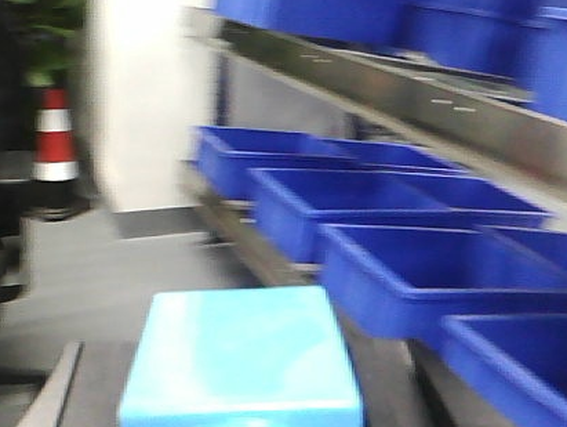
How far from the camera would you say the red-and-white cone seen at column 51, row 138 is? Answer in a sentence.
In camera coordinates, the red-and-white cone seen at column 51, row 138 has a depth of 1.49m.
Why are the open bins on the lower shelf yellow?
The open bins on the lower shelf are actually blue, not yellow.
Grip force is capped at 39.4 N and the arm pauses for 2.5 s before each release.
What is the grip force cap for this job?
The grip force is capped at 39.4 N.
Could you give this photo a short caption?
A gripper holds a light blue box-shaped item beside a rack of blue bins.
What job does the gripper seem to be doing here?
Moving a box-shaped item near storage bins
